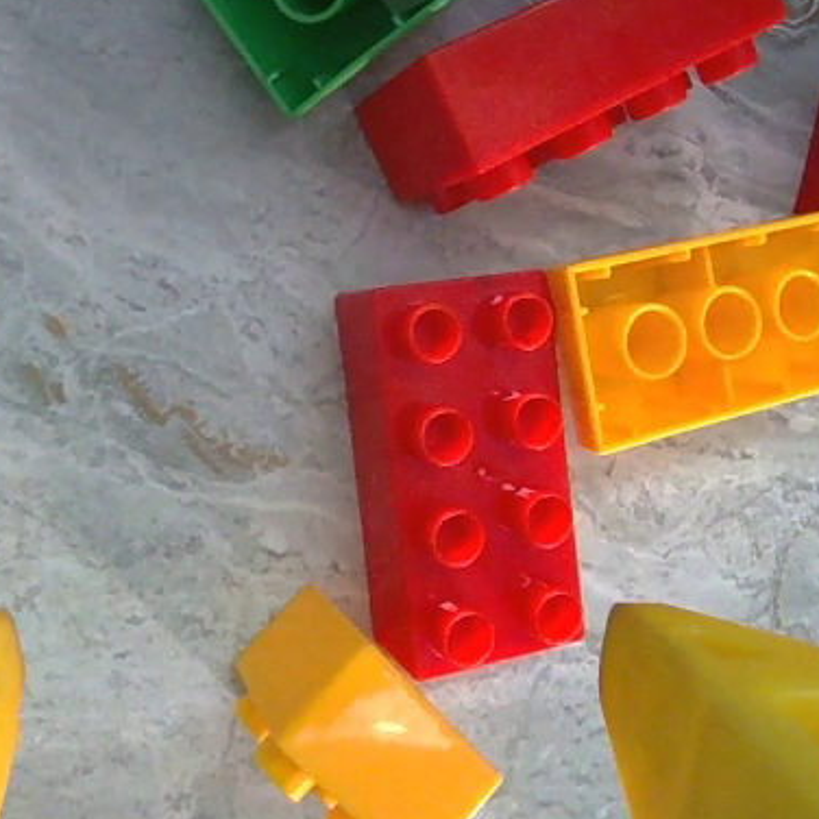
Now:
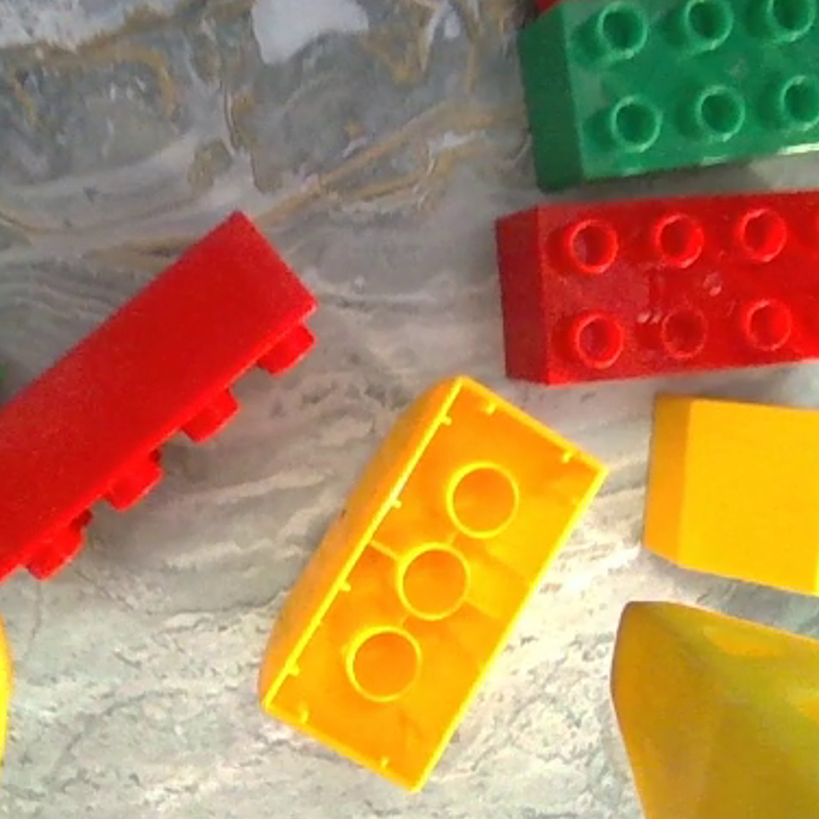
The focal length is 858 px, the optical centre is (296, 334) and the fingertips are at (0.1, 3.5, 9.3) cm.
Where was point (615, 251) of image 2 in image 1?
out of view
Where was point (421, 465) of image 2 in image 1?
[784, 235]
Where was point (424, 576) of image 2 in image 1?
[725, 313]
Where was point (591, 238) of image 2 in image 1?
out of view
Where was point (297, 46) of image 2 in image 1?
out of view
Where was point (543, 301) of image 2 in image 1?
out of view
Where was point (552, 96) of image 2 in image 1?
out of view
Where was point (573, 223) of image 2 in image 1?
out of view
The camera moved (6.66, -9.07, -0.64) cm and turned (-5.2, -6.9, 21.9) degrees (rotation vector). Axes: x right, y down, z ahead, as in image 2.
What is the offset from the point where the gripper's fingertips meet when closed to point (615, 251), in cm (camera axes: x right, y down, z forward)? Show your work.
Match in image 1: out of view, so can't triangulate
Depth by eye ≈ 14.5 cm
Right of the camera = (x − centre x) × depth ÷ focal length = (615 − 296) × 14.5 ÷ 858 = 5.4 cm
Down from the camera = (y − centre y) × depth ÷ focal length = (251 − 334) × 14.5 ÷ 858 = -1.4 cm
Offset = (right, down, depth) − fingertips = (5.4, -1.4, 14.5) − (0.1, 3.5, 9.3) = (5.3, -4.9, 5.2) cm
Is that point where the fingertips would close? no
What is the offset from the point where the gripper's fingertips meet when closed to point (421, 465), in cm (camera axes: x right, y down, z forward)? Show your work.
Match in image 1: (784, 235)
Lens distortion: small
Without the rotation = (784, 235) rotated by (5.2, 6.9, -21.9) degrees = (846, -70)
Parallax in y = -70 − 465 = -535 px
Pixels from centre = -70 − 334 = -404 px
Depth = (focal length × move down − pixels from centre × move ahead) ÷ parallax = (858 × (-9.07) − (-404) × (-0.64)) ÷ (-535) = (-7782.06 − 258.56) ÷ (-535) = -8040.62 ÷ (-535) = 15.0 cm
Right of the camera = (x − centre x) × depth ÷ focal length = (421 − 296) × 15.0 ÷ 858 = 2.2 cm
Down from the camera = (y − centre y) × depth ÷ focal length = (465 − 334) × 15.0 ÷ 858 = 2.3 cm
Offset = (right, down, depth) − fingertips = (2.2, 2.3, 15.0) − (0.1, 3.5, 9.3) = (2.1, -1.2, 5.7) cm
Is that point where the fingertips would close? no
